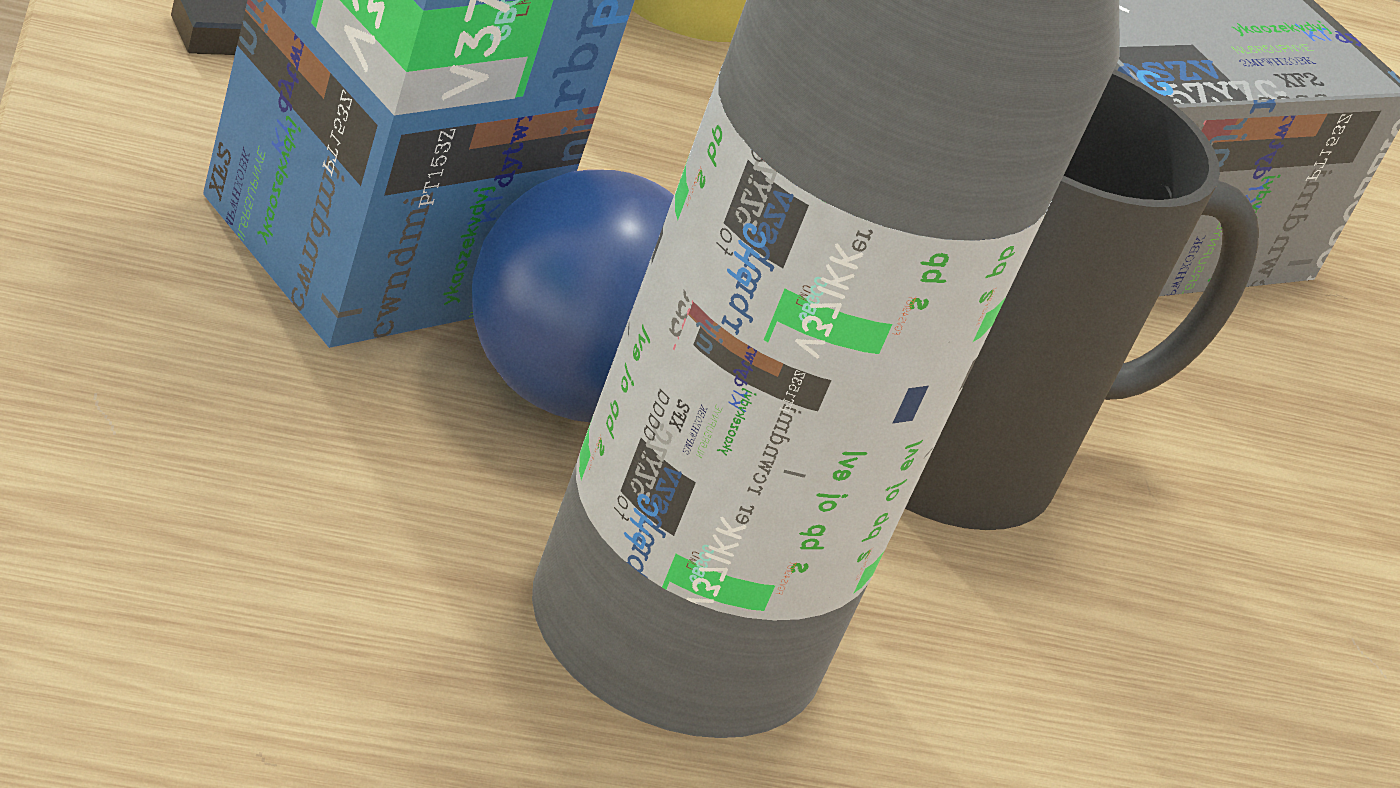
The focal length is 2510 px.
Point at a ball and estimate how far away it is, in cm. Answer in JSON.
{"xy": [565, 283], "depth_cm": 63.1}
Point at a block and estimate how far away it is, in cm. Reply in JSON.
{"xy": [209, 25], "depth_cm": 75.0}
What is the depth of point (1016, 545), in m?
0.69
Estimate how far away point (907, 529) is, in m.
0.68
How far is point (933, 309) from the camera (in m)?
0.52
